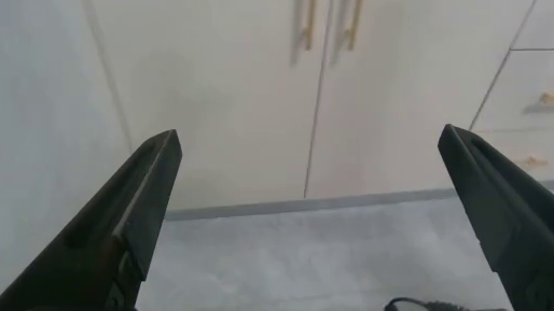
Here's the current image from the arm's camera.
depth reading for point (460, 24)	66.7 cm.
point (201, 200) depth estimate	89.2 cm.
point (455, 25) depth	66.7 cm.
point (332, 137) distance from viewpoint	81.8 cm.
nearest to cam (point (17, 265)|point (300, 220))	Point (17, 265).
measured depth of point (11, 36)	44.3 cm.
